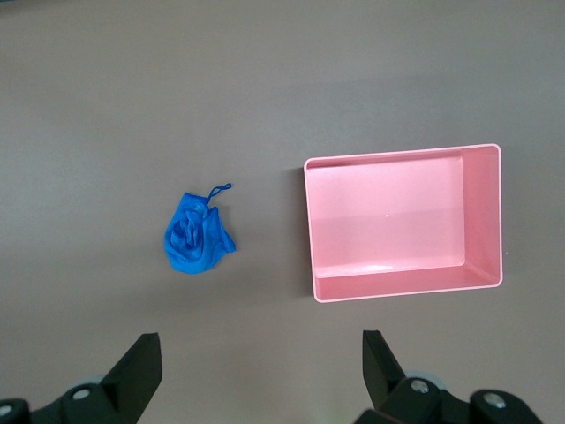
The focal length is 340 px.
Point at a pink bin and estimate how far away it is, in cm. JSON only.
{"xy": [404, 223], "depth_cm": 65.8}
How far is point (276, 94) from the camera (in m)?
0.63
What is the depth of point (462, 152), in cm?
62.8
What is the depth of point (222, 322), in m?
0.68
